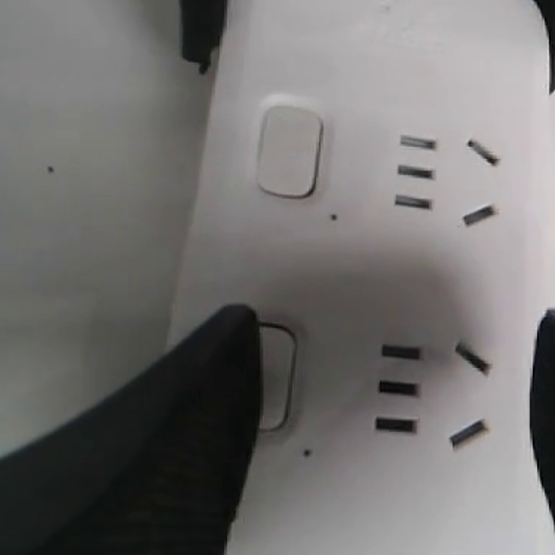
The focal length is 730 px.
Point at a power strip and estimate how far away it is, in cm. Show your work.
Location: (370, 214)
Edge pixels: (185, 261), (541, 249)
Size in the image = sqrt((541 - 185)^2 + (261 - 249)^2) = 356 px
True size: about 7.2 cm
Depth = focal length * true size / size in the image = 730 * 7.2 / 356 = 14.8 cm
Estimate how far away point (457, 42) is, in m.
0.157
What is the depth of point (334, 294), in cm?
13.7
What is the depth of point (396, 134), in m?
0.148
